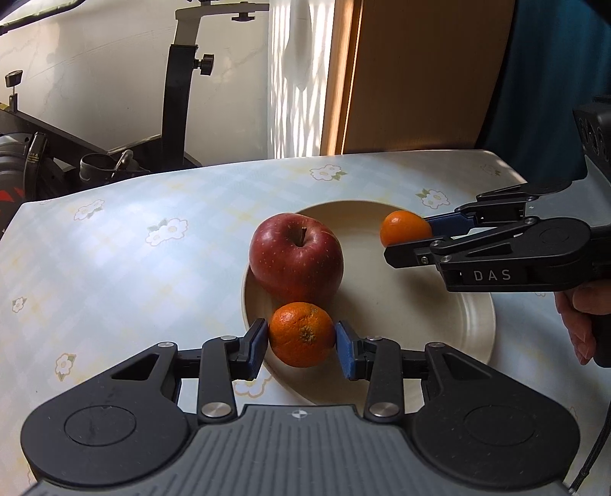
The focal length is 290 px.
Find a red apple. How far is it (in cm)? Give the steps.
Pixel: (296, 259)
Endpoints: (249, 255), (343, 262)
Size in the image = sqrt((343 - 249)^2 + (262 - 255)^2) = 94 px
Physical size ≈ 6.0 cm
Depth = focal length * physical size / size in the image = 290 * 6.0 / 94 = 18.5 cm
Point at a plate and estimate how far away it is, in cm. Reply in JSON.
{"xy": [408, 307], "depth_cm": 21.3}
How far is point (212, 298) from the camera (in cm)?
21.5
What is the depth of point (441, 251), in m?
0.154
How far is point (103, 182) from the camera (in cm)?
42.6
